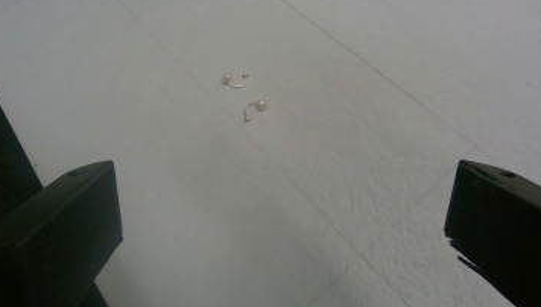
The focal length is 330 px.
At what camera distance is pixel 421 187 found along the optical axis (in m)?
0.180

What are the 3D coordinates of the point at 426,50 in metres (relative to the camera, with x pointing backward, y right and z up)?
(-0.224, 0.103, 0.068)

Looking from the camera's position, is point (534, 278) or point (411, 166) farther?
point (411, 166)

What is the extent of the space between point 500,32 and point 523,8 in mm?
32

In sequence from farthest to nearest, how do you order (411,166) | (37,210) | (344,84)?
(344,84) → (411,166) → (37,210)

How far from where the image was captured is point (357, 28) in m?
0.233

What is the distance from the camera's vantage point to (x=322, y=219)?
6.79 inches

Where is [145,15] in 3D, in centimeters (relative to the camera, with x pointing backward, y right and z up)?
(-23.9, -9.3, 10.2)

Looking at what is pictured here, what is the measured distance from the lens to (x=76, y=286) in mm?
68

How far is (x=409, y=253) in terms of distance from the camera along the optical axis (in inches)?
6.50

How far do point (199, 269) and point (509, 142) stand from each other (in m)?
0.185

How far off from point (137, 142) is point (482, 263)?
0.570ft

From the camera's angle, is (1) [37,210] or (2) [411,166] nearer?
(1) [37,210]

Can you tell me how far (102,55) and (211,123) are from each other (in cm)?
9.9

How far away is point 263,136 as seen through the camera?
0.194 metres

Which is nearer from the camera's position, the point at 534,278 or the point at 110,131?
the point at 534,278

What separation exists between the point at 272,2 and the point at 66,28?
15.4cm

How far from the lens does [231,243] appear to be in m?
0.167

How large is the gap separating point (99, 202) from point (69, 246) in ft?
0.047

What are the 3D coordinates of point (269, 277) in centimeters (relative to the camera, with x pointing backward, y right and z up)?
(-16.0, -0.1, -6.0)

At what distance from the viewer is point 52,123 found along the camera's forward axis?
198 millimetres

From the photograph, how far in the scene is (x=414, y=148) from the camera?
0.191 metres

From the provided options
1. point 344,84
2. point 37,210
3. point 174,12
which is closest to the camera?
point 37,210
